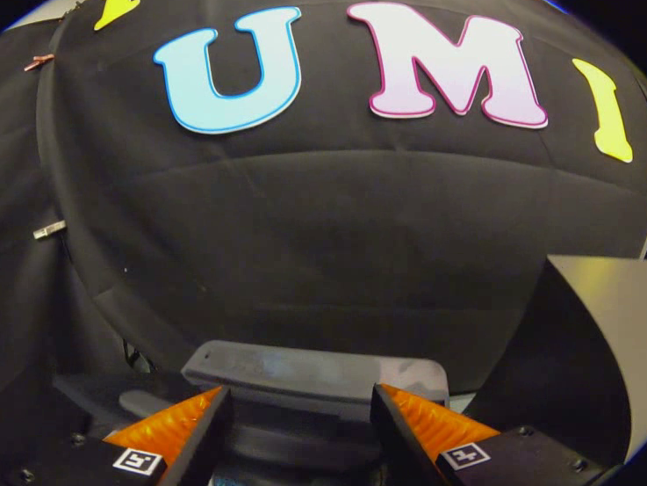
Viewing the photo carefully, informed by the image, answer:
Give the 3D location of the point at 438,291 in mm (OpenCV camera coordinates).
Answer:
(254, 115, 587)

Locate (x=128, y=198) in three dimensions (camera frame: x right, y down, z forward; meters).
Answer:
(-0.477, -0.143, 0.590)

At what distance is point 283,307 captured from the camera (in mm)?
670

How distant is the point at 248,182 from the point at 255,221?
9.5cm

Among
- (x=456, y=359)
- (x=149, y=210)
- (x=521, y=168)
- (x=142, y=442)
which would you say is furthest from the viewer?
(x=456, y=359)

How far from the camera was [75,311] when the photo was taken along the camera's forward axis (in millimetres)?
664

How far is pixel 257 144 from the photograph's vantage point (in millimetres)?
505

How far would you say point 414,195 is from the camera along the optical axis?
50.7cm

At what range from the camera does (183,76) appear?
1.452 ft

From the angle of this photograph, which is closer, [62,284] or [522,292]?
[522,292]

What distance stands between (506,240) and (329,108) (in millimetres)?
448

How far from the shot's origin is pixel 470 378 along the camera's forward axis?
27.78 inches

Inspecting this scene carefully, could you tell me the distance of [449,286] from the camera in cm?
57.8

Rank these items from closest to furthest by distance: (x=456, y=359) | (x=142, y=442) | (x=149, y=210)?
(x=142, y=442)
(x=149, y=210)
(x=456, y=359)

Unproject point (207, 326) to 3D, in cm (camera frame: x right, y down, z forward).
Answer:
(-33.3, 27.1, 74.7)

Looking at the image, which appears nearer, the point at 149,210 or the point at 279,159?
the point at 279,159

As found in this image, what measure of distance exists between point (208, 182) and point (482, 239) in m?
0.570

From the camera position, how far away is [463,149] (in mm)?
452

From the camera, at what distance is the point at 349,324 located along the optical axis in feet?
2.182

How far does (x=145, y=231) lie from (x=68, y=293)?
42.4 cm

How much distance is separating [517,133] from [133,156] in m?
0.806

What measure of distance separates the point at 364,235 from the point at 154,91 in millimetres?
578

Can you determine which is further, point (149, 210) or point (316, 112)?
point (149, 210)
